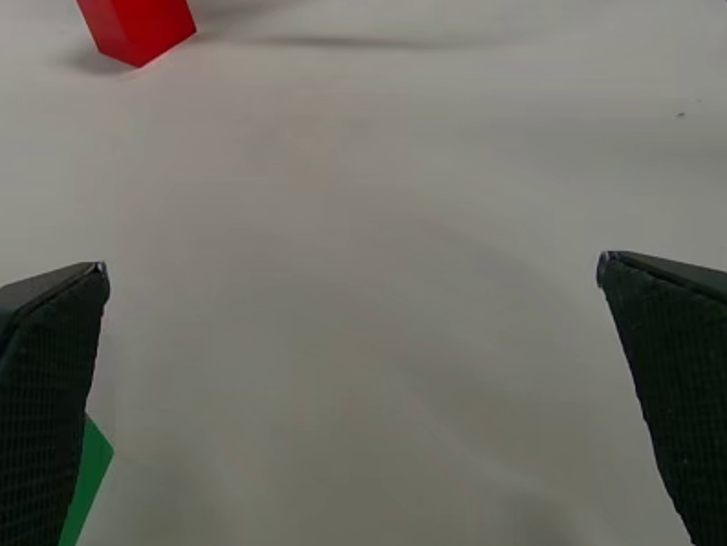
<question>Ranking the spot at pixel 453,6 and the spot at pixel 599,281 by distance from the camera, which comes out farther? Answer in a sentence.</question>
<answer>Of the spot at pixel 453,6 and the spot at pixel 599,281, the one farther from the camera is the spot at pixel 453,6.</answer>
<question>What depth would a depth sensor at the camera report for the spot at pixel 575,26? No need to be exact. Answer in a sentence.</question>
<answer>The camera sees the spot at pixel 575,26 at a depth of 24 centimeters.</answer>
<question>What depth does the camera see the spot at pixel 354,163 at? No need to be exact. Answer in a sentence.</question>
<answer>The spot at pixel 354,163 is at a depth of 21 centimeters.</answer>
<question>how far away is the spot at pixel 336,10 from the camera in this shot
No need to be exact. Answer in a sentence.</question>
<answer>The spot at pixel 336,10 sits 28 centimeters from the camera.</answer>
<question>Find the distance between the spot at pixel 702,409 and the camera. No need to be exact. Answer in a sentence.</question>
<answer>The photo places the spot at pixel 702,409 at a depth of 8 centimeters.</answer>
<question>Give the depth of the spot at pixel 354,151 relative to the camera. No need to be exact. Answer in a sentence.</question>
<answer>The camera is separated from the spot at pixel 354,151 by 22 centimeters.</answer>
